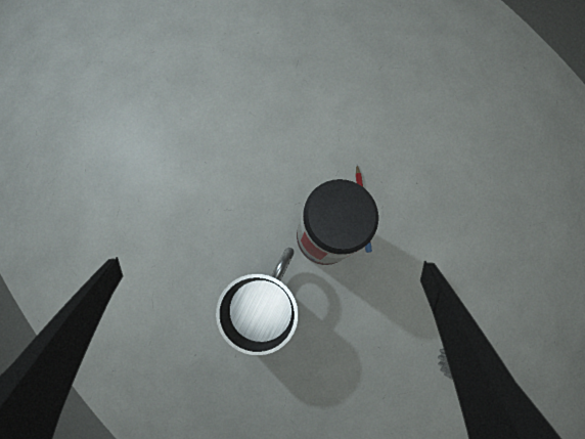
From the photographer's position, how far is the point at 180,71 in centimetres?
47.8

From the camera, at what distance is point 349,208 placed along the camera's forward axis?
323 mm

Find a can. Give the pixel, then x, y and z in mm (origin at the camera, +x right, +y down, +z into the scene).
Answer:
[336,221], at (37, 2, 320)

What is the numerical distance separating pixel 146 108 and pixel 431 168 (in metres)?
0.378

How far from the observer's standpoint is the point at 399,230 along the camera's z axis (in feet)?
1.464

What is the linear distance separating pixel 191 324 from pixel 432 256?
0.295m

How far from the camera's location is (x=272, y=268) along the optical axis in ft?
1.417

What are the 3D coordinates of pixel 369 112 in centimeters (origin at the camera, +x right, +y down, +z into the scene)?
(10.0, -13.9, 47.6)

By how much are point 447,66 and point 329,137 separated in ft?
0.722

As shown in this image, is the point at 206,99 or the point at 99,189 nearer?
the point at 99,189

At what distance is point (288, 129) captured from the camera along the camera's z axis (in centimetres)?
46.6

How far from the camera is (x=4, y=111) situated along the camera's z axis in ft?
1.507

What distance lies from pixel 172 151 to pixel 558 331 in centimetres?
57.2

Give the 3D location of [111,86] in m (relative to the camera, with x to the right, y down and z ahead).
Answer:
(-0.252, -0.184, 0.471)

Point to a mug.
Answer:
[258,311]

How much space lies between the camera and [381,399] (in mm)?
406

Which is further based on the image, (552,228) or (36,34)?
(36,34)

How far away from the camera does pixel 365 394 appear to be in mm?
407
